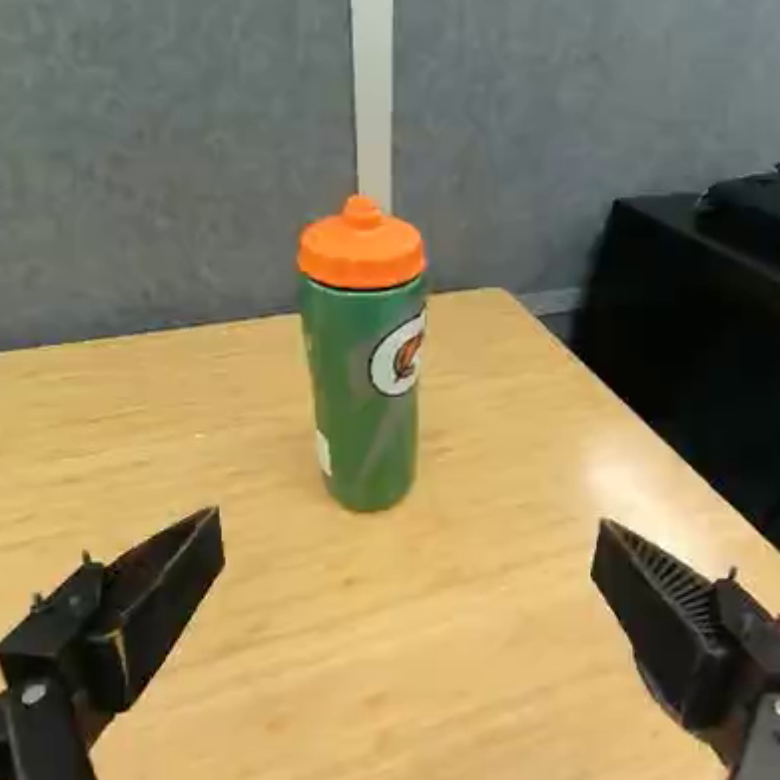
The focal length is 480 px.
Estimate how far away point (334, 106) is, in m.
0.50
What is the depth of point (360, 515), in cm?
37.3
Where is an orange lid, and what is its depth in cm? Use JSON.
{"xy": [362, 254], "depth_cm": 24.7}
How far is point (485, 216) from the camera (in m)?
0.63
